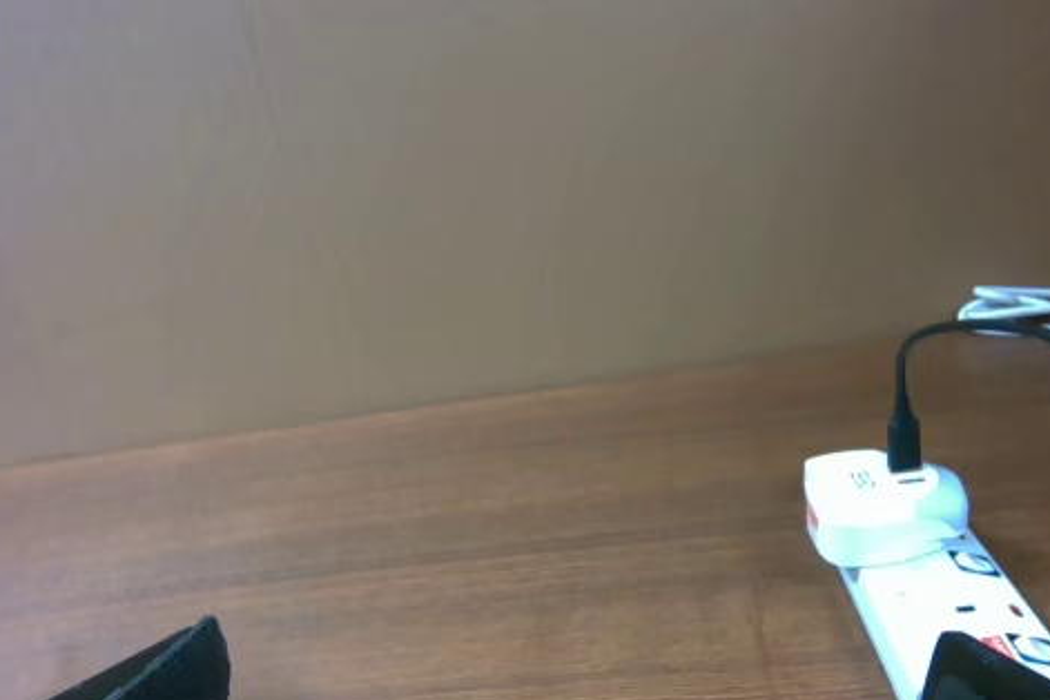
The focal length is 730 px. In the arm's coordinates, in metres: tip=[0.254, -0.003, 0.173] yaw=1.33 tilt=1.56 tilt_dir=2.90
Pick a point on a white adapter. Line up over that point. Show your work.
White adapter: pixel (888, 525)
Spot straight below the gripper: below the picture
Offset right in the picture ≈ 0.118 m
Offset up in the picture ≈ 0.194 m
Picture right, in the arm's axes = (cos(yaw), sin(yaw)) = (cos(1.33), sin(1.33)) = (0.238, 0.971)
Picture up, in the arm's axes = (-sin(yaw), cos(yaw)) = (-0.971, 0.238)
Move = offset right × picture right + offset up × picture up = 0.118 × (0.238, 0.971) + 0.194 × (-0.971, 0.238) = (-0.160, 0.161) m
Goal = tip + move = (0.254, -0.003) + (-0.160, 0.161) = (0.094, 0.158) m
Distance to move = √((-0.160)² + 0.161²) = 0.227 m
Already lined up (within 0.02 m)? 0.227 ≥ 0.02, so no
